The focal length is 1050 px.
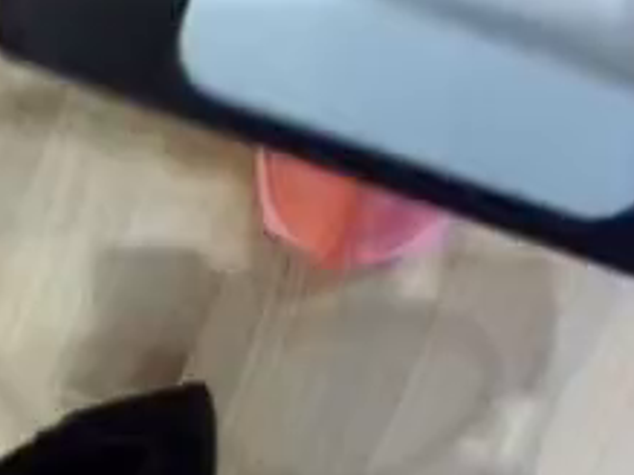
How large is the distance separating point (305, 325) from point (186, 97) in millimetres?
278

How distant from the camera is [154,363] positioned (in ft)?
1.48

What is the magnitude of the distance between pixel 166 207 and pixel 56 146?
0.05m

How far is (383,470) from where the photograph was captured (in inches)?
18.12

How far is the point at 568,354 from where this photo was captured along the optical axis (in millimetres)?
466

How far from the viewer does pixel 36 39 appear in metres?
0.18

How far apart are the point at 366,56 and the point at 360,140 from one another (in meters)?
0.01

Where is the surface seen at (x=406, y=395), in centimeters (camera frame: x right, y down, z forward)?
(3.9, 6.9, 46.1)

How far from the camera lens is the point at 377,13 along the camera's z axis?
0.18 meters

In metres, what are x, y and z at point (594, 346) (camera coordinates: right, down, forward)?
(0.119, 0.048, 0.467)

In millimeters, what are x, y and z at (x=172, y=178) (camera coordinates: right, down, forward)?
(-62, -25, 451)

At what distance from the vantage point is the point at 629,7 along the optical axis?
0.700ft

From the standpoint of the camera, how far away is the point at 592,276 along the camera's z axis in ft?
1.53

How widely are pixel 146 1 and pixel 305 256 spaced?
0.28m

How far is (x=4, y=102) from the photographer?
1.458ft

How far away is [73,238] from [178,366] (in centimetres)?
7.1

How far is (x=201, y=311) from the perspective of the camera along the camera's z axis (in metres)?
0.45
